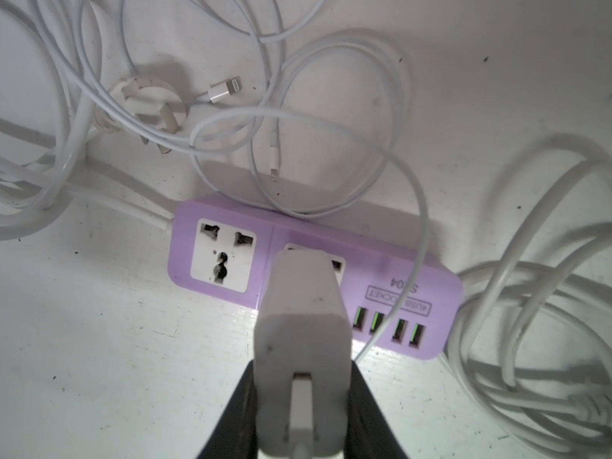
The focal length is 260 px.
range the white charger plug at <302, 314> to the purple power strip at <373, 259> - 0.072 m
3D dist pixel <268, 111> to pixel <420, 427> - 0.224 m
farther object (the white charger plug at <302, 314> | the purple power strip at <373, 259>) - the purple power strip
distance from camera to pixel <268, 111> - 0.154 m
